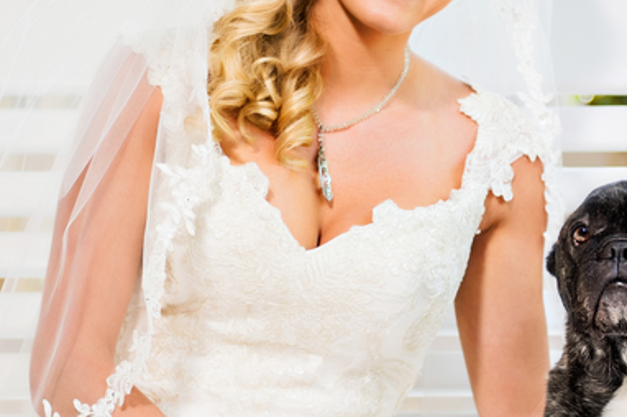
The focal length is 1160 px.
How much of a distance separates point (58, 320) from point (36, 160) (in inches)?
13.8

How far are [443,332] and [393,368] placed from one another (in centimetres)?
44

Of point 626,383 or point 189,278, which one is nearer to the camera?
point 626,383

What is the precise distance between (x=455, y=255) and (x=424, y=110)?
0.30 meters

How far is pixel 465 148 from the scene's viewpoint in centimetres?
210

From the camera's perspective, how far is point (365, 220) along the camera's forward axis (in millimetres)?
1964

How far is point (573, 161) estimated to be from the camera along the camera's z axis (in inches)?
114

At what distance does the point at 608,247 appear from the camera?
1479 millimetres

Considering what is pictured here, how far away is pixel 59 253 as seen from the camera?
6.23 feet

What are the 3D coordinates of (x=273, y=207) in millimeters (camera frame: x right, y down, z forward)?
(-63, -1, 1860)

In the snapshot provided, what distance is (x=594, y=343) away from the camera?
1.55m

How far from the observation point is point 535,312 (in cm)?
213

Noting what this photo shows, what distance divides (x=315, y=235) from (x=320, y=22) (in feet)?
1.30

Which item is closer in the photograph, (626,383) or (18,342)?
(626,383)

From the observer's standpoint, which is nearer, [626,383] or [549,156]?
[626,383]

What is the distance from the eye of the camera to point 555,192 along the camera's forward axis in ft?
6.99

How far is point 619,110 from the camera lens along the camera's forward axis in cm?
248

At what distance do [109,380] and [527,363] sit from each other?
30.8 inches

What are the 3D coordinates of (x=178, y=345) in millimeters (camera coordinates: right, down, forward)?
(-226, 231, 1960)

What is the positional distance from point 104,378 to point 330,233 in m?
0.44

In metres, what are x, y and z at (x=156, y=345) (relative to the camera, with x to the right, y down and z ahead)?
(-0.26, 0.23, 1.95)
